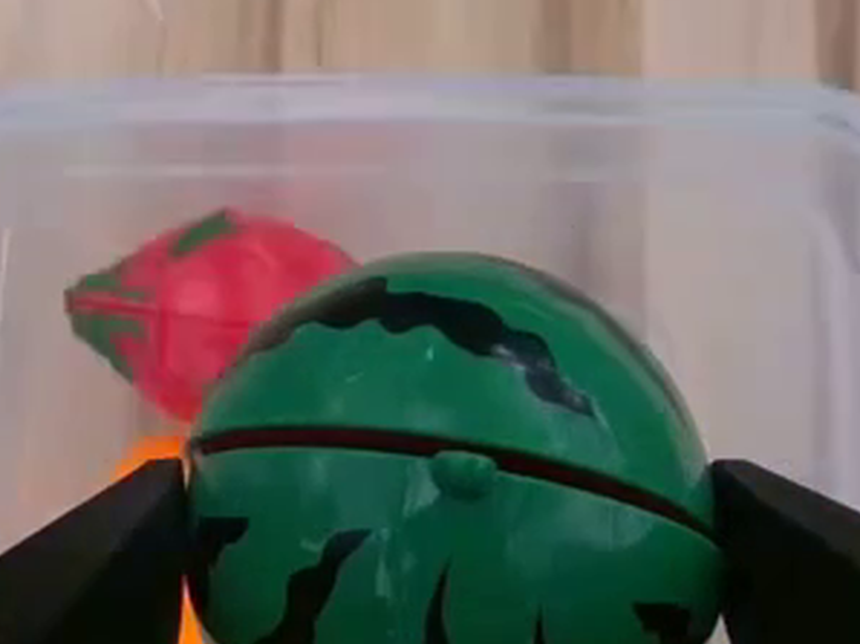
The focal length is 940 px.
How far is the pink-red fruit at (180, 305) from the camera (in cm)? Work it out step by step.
Physical size ≈ 4.3 cm
Edges: (116, 367), (275, 216)
Size in pixels = √((275 - 116)² + (367 - 216)²) = 219 px
Depth = focal length · physical size / size in pixels = 940 · 4.3 / 219 = 18.5 cm
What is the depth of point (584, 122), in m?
0.157
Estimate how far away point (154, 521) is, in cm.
8.7
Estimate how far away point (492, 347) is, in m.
0.089
